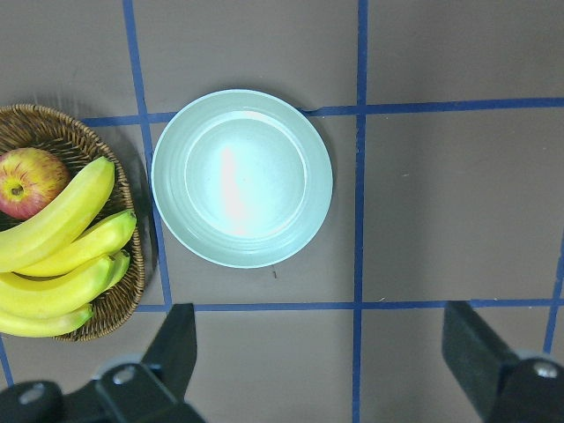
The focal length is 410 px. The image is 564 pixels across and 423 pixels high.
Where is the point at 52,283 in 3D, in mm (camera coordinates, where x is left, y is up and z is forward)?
(252, -78, 438)

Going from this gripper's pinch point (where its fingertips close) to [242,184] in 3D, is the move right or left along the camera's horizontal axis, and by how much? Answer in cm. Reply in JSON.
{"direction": "left", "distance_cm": 6.4}

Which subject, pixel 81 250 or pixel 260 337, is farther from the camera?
pixel 260 337

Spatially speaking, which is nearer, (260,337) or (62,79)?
(62,79)

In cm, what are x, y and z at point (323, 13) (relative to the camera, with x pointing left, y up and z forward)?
(-3.5, 20.0, 41.8)

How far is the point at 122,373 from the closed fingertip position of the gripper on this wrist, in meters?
0.080

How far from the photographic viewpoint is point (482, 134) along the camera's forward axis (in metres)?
0.445

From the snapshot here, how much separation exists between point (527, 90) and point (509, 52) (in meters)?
0.044

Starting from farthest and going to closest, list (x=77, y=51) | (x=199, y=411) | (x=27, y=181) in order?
1. (x=199, y=411)
2. (x=77, y=51)
3. (x=27, y=181)

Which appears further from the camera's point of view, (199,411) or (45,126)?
(199,411)

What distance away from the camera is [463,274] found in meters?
0.494

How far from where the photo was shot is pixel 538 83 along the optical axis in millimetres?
428

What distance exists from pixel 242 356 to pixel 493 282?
328 mm

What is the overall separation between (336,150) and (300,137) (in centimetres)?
4.5

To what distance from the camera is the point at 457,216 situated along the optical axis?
47.3 centimetres

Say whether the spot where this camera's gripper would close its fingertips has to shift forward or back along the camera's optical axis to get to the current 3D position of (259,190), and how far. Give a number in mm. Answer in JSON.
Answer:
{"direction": "forward", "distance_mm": 308}

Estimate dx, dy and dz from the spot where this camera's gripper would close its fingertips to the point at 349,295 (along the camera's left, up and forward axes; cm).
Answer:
(-6.3, -6.7, 35.0)

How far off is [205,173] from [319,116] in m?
0.141

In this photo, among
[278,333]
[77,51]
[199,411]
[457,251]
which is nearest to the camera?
[77,51]

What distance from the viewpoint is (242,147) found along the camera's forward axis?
1.490ft

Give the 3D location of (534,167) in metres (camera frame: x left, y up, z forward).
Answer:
(-0.271, 0.047, 0.453)

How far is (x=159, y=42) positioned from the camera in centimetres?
43.3

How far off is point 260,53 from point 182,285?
0.290 metres

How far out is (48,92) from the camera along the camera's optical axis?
453mm

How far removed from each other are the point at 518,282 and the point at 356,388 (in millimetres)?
246

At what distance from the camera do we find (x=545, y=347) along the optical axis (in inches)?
20.42

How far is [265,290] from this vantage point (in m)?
0.512
